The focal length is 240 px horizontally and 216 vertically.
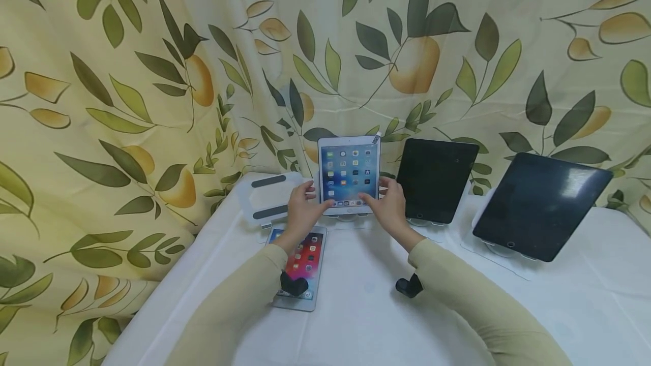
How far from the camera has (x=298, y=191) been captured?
1.646 ft

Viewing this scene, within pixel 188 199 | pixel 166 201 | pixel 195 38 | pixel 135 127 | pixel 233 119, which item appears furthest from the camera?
pixel 233 119

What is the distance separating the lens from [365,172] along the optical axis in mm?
541

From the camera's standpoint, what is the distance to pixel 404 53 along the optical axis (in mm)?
458

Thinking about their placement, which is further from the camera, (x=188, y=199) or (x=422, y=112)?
(x=188, y=199)

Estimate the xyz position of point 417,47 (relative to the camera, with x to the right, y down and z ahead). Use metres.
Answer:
(0.191, -0.282, 0.454)

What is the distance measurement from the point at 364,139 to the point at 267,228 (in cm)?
31.6

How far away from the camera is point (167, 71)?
436 mm

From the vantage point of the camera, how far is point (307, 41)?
471 millimetres

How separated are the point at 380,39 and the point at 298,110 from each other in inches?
9.55

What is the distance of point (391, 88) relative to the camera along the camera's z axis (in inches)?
20.06

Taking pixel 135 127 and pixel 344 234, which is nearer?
pixel 135 127

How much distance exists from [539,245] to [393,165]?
34.4 centimetres

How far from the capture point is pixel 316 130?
24.69 inches

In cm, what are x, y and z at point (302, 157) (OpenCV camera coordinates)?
(-3.7, -8.3, 70.0)

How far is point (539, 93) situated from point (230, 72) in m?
0.64

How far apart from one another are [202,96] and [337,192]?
37.6cm

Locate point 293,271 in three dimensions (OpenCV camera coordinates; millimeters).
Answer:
(-44, 201, 501)

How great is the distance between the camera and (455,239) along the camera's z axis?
1.815 feet

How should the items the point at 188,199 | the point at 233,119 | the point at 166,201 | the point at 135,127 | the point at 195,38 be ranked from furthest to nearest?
the point at 233,119
the point at 188,199
the point at 166,201
the point at 195,38
the point at 135,127

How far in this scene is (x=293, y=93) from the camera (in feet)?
1.90

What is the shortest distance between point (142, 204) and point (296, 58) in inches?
17.36
